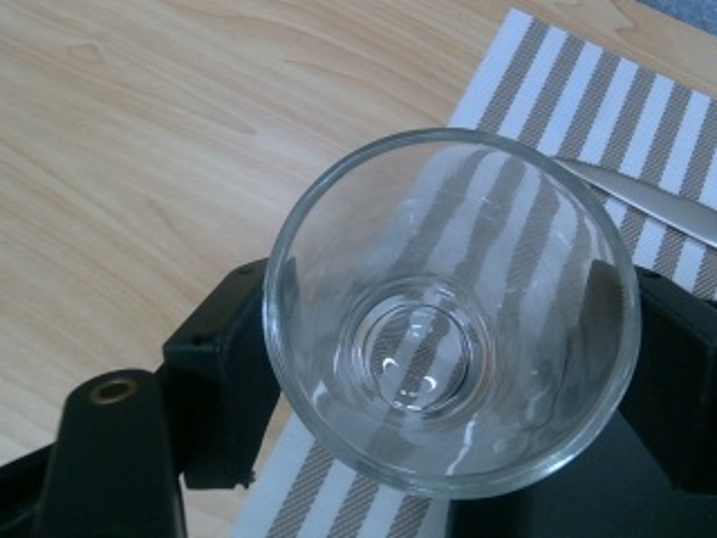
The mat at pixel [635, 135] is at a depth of 0.26 m.
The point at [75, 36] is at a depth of 0.27 m.
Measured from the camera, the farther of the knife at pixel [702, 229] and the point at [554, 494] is the knife at pixel [702, 229].
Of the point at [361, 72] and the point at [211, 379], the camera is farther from the point at [361, 72].
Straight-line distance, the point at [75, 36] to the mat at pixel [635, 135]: 0.31 m.
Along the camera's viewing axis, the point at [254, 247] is 0.24 m out.
